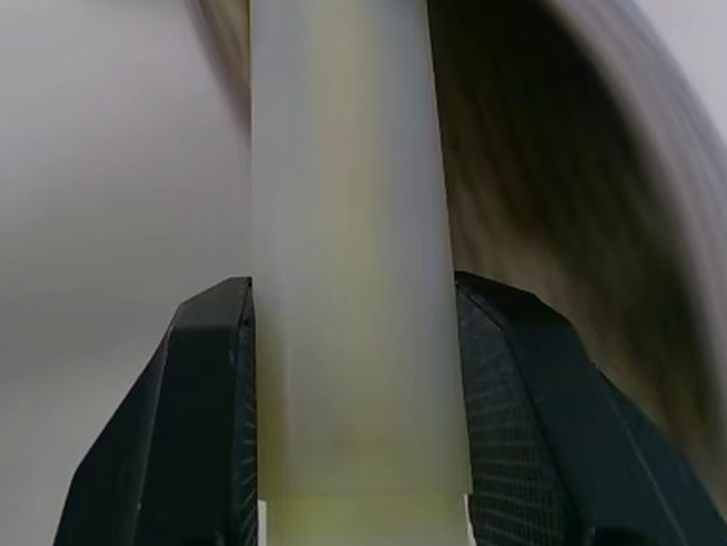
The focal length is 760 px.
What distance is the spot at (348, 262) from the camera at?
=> 8.7 centimetres
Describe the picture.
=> Two black gripper fingers hold a pale, yellowish, cloudy-looking object in front of a blurry white surface and a brown area with a curved grey edge.
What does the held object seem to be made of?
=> Translucent plastic, it seems
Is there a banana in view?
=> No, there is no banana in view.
